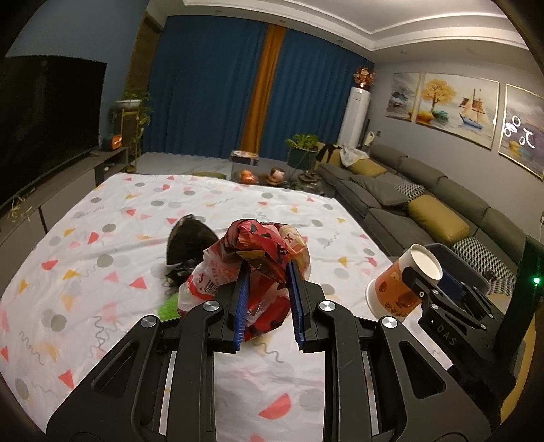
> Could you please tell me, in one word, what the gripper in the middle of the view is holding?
Packet
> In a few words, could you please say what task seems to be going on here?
Picking up items from a table
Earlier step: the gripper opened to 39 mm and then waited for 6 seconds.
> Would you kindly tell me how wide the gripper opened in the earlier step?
The gripper opened to 39 mm.
> distance from camera to the surface at x=191, y=164? Reply in plain English.
The depth is 8.9 feet.
> How far off is the patterned tablecloth seen at x=102, y=238 from whoever took this picture? Reply in plain English.
0.9 feet or so.
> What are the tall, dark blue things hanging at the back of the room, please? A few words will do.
Floor-length curtains
